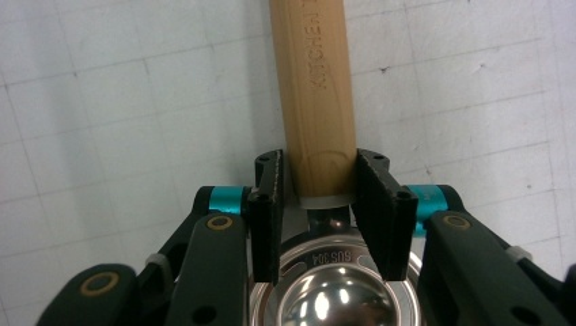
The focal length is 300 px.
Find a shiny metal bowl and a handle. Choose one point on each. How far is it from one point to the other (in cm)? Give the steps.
Shiny metal bowl: pixel (330, 291), depth ~ 8.9 cm
Handle: pixel (309, 23), depth ~ 7.9 cm
Difference across the image ~ 7.7 cm
Depth difference = 8.9 - 7.9 = 1.0 cm
Distance = sqrt(difference across the image**2 + depth difference**2) = sqrt(7.7**2 + 1.0**2) = 7.8 cm
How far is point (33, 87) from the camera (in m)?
0.101
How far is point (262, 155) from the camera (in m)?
0.091
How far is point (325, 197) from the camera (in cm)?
8.3
